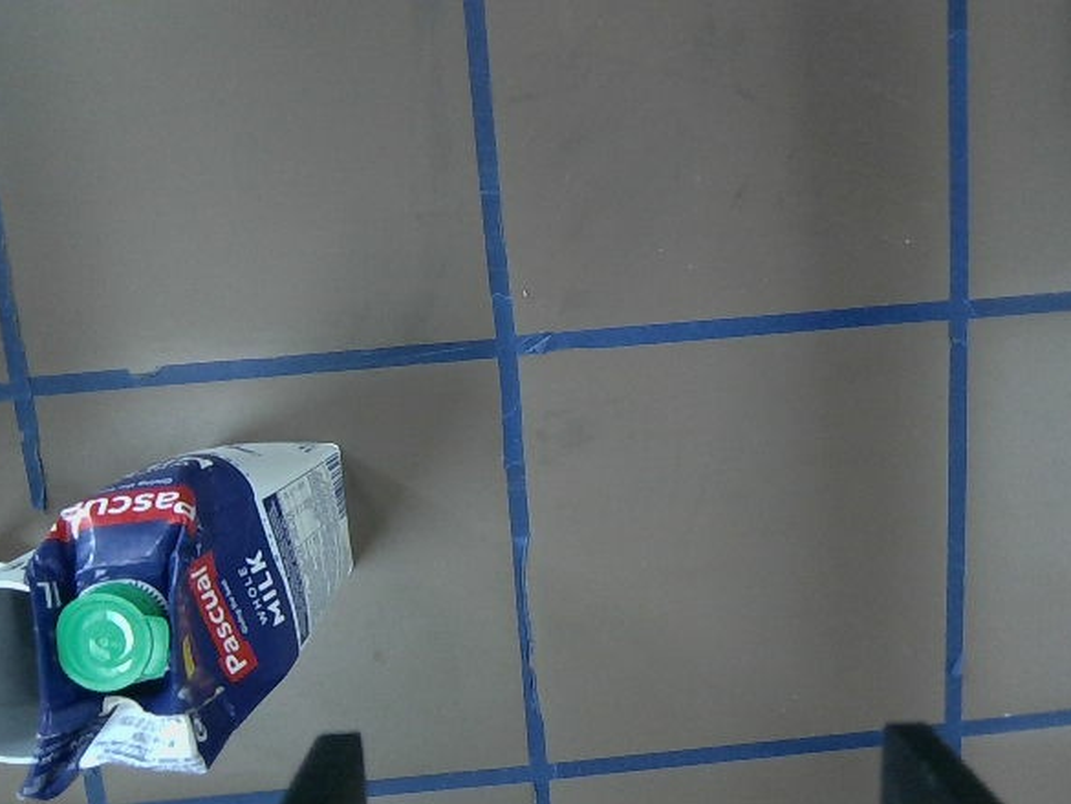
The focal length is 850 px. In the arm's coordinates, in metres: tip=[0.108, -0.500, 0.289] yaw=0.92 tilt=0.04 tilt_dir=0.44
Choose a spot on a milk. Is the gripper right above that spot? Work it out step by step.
Milk: pixel (185, 616)
Spot straight below the gripper: (557, 488)
Offset right in the image ≈ -0.126 m
Offset up in the image ≈ -0.008 m
Image right, in the arm's axes = (cos(yaw), sin(yaw)) = (cos(0.92), sin(0.92)) = (0.606, 0.796)
Image up, in the arm's axes = (-sin(yaw), cos(yaw)) = (-0.796, 0.606)
Move = offset right × image right + offset up × image up = -0.126 × (0.606, 0.796) + (-0.008) × (-0.796, 0.606) = (-0.070, -0.105) m
New position = tip + move = (0.108, -0.500) + (-0.070, -0.105) = (0.038, -0.605) m
Length of the move = √((-0.070)² + (-0.105)²) = 0.126 m
Lined up (within 0.02 m)? 0.126 ≥ 0.02, so no
